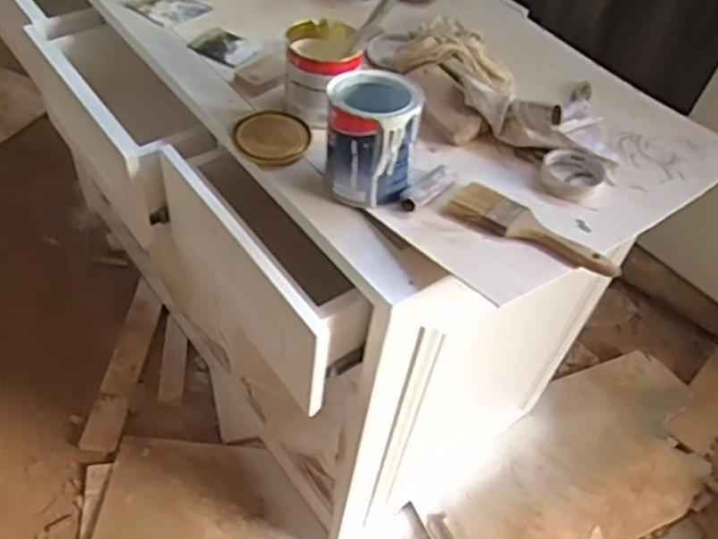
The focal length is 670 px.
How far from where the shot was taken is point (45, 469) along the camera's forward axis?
56.98 inches

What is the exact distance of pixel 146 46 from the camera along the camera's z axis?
1.012 meters

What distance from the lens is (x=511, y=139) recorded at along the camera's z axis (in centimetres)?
94.3

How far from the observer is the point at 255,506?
1.432 meters

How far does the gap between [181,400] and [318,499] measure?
407 millimetres

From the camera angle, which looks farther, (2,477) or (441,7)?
(2,477)

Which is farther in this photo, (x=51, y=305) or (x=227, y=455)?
(x=51, y=305)

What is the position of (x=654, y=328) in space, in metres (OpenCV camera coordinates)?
(0.810, 0.161, 1.879)

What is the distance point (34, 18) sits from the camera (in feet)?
3.685

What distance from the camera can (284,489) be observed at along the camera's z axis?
4.751 feet

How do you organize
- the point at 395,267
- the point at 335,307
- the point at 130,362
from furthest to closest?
the point at 130,362 → the point at 335,307 → the point at 395,267

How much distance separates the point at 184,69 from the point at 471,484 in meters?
1.049

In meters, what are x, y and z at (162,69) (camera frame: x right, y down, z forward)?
(-0.293, -0.299, 0.998)

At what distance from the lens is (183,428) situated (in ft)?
5.055

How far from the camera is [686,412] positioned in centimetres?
169.7

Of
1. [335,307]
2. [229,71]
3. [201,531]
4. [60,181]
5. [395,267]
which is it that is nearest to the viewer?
[395,267]

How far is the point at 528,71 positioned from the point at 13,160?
1.583 meters

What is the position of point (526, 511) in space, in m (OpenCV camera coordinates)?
(0.364, 0.529, 1.485)

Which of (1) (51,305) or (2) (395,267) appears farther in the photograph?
(1) (51,305)

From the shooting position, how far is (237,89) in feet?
3.222

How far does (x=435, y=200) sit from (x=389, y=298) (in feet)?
0.494

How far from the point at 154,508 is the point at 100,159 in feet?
2.504

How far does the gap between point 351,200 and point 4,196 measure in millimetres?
1518
